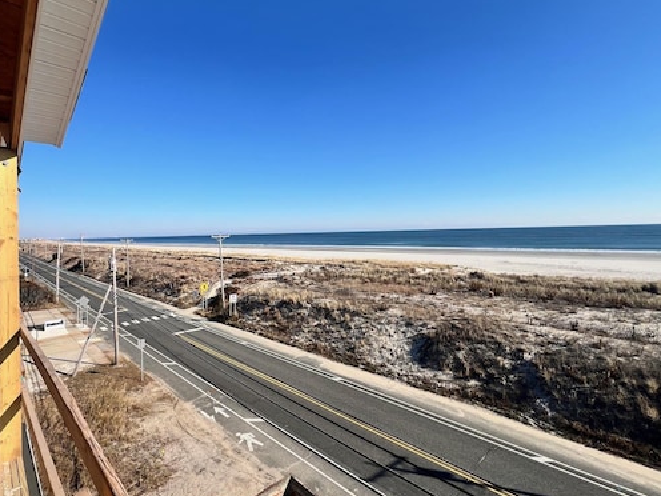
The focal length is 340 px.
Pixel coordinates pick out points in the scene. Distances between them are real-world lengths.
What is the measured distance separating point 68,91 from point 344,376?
16383 mm

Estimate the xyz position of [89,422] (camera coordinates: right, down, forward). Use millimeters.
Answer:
(-8661, 6185, 11893)

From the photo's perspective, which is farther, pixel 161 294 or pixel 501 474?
pixel 161 294

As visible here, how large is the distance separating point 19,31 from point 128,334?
82.1ft

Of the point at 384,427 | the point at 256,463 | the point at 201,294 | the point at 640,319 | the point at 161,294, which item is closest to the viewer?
the point at 256,463

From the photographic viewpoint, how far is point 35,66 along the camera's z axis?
9.09 feet

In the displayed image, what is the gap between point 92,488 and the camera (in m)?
9.79

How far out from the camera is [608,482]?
432 inches

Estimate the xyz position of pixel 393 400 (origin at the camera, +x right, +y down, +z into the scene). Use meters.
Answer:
(2.50, 6.31, 15.03)

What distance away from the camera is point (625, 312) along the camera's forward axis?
23.3 metres

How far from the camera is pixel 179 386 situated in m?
15.5

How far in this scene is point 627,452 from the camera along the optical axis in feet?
41.2

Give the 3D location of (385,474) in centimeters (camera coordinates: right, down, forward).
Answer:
(150, 649, 1054)

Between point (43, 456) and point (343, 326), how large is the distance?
65.8 ft

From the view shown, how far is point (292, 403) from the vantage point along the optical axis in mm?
14273

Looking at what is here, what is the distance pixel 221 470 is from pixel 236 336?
522 inches

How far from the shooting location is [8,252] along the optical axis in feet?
13.4

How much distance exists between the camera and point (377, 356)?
19.4m

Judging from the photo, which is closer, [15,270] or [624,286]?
[15,270]

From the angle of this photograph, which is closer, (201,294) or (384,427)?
(384,427)

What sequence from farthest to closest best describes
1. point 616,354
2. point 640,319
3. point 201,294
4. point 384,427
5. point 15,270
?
point 201,294 → point 640,319 → point 616,354 → point 384,427 → point 15,270

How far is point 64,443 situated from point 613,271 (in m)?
53.5

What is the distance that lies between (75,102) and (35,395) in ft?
51.9
